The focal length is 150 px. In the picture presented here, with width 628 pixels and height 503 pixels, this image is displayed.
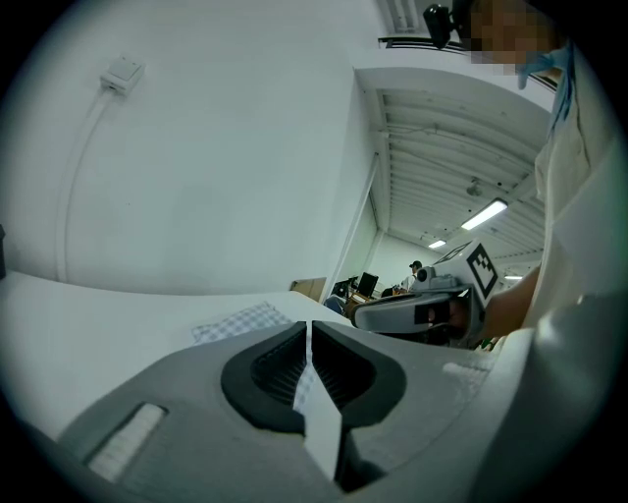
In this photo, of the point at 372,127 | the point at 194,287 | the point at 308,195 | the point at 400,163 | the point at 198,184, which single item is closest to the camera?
the point at 198,184

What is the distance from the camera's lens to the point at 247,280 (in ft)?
2.216

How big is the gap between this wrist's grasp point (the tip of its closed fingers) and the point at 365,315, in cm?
4.7

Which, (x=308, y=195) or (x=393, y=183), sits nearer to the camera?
(x=308, y=195)

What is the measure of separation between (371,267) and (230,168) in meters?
4.831

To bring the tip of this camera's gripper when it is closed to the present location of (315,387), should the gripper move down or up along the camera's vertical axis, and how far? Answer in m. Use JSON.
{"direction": "down", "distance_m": 0.212}

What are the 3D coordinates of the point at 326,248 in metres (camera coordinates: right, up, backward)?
(0.135, 0.014, -1.333)

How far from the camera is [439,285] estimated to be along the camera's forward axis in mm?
140

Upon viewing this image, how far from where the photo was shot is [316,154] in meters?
0.788

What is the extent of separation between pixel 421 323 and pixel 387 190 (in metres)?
3.277

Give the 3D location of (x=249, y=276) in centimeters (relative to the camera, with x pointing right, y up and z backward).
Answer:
(-29.8, -13.1, -68.1)

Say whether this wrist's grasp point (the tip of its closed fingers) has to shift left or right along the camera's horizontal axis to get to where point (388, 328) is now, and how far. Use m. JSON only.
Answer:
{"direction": "right", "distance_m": 0.063}

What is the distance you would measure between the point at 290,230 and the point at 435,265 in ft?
2.431

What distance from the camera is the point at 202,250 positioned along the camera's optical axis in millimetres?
447

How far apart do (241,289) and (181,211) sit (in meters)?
0.435

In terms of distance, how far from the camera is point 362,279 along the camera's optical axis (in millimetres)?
3553

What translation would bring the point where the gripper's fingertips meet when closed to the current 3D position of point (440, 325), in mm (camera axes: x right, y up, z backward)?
(121, -23, -1)

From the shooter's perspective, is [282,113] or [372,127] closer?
[282,113]

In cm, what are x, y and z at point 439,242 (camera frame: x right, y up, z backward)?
(402.3, 23.3, -382.8)

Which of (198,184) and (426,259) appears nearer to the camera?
(198,184)

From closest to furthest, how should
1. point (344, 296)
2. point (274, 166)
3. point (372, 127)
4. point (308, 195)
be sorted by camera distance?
point (274, 166)
point (308, 195)
point (372, 127)
point (344, 296)

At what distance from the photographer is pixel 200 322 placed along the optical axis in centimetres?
27.6

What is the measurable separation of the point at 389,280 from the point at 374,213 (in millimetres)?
2209

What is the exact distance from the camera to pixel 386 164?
6.475 feet

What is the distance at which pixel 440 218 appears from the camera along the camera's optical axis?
2920 millimetres

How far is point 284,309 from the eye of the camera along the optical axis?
1.633 feet

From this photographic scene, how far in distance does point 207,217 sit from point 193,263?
166mm
